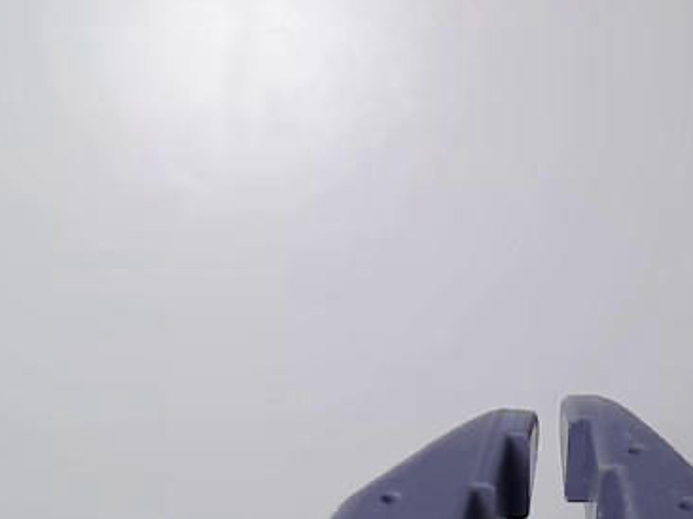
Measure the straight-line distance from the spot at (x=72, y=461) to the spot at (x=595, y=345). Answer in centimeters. 15.7 centimeters
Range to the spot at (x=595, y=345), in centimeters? I'd estimate 27.9 centimeters.
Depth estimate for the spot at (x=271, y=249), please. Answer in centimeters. 29.0 centimeters.
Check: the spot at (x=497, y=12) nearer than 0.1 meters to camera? No.
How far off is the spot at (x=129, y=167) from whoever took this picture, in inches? 11.7 inches, roughly.
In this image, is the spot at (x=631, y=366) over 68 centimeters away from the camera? No.
